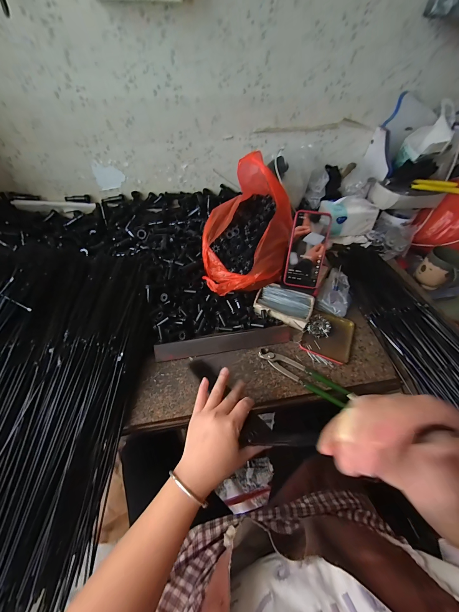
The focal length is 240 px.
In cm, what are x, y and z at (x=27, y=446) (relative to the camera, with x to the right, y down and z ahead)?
(-29.4, 20.5, 35.5)

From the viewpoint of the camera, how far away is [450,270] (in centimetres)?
66.5

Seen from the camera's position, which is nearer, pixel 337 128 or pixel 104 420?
pixel 104 420

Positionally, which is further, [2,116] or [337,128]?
[337,128]

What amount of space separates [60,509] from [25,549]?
4.6 centimetres

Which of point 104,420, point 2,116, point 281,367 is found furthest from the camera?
point 2,116

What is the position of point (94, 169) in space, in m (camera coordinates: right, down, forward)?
(-0.382, -0.388, 0.694)

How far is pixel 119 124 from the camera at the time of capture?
625mm

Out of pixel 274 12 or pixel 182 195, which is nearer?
pixel 274 12

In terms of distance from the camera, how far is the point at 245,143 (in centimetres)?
72.0

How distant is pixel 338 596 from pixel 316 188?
2.669 ft

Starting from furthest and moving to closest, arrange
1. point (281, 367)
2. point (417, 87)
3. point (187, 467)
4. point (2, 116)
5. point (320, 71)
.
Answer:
point (417, 87)
point (320, 71)
point (2, 116)
point (281, 367)
point (187, 467)

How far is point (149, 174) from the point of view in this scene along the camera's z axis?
730 millimetres

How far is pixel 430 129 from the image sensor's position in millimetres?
723

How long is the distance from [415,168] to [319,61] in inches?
16.39

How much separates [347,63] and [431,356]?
746 mm

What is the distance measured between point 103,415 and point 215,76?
2.560 feet

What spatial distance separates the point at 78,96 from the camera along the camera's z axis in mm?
569

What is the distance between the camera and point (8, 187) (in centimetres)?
69.9

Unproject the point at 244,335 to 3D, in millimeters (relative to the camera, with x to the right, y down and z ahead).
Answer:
(32, 64, 533)

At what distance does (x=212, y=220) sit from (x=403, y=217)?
2.059ft

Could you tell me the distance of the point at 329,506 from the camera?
0.458 meters

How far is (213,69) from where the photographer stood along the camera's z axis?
0.583m
